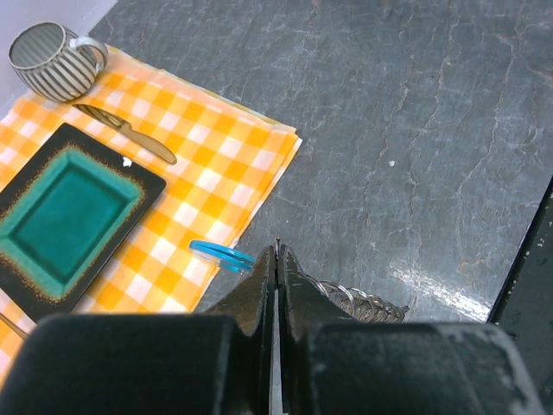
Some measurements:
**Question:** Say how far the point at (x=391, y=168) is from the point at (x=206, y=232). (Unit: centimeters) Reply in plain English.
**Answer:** 22.4 cm or so.

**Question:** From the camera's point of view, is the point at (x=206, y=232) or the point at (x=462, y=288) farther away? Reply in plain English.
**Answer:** The point at (x=206, y=232), it's more distant.

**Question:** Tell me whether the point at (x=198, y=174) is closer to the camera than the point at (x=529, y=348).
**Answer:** no

